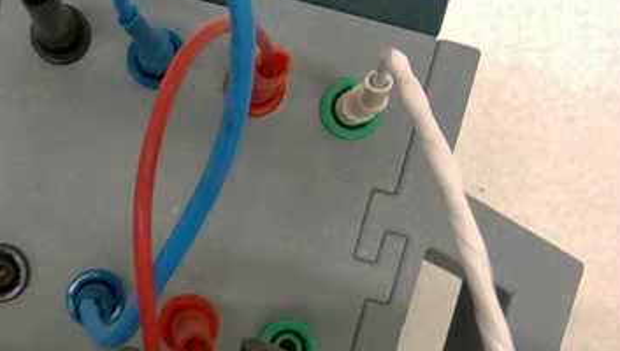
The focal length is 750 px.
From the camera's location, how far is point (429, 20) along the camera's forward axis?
0.184 m

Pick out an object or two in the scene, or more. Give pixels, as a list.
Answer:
- red wire [150,155]
- white wire [464,222]

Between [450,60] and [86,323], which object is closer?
[86,323]

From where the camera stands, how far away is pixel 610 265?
285 mm

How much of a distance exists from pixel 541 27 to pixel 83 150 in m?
0.178

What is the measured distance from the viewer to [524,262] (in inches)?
7.34

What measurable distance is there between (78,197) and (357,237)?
6.5cm

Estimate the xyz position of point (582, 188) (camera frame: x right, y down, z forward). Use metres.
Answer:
(0.091, 0.006, 0.284)

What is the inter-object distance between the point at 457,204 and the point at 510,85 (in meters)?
0.110

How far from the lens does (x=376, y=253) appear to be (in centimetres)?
18.0

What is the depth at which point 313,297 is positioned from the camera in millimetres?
177

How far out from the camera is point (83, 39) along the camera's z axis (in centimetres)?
16.6

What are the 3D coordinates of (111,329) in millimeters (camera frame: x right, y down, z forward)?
(-45, 35, 165)

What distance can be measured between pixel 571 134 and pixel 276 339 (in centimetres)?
15.4

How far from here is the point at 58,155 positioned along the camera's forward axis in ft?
0.545

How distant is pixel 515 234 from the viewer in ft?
0.611
